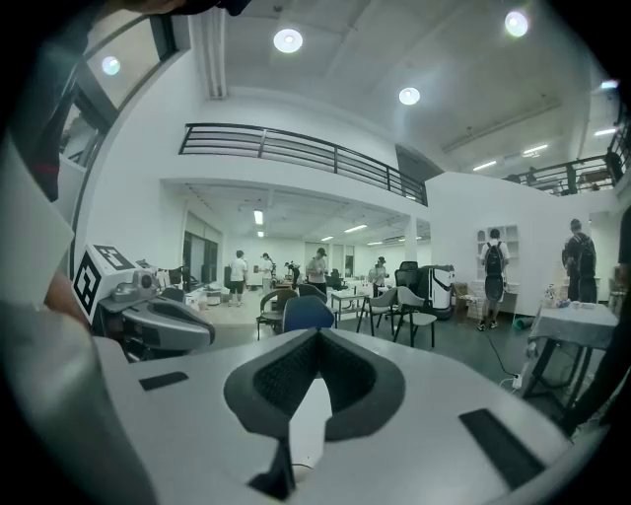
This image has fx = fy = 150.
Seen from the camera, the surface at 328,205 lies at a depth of 3.86m.
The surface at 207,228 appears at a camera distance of 4.59m.
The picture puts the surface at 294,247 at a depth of 6.11m.
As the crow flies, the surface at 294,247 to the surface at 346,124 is 4.74m.
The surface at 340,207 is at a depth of 3.99m.
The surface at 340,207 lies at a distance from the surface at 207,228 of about 4.64m.
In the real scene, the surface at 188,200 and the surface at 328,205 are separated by 3.66m, point to point.
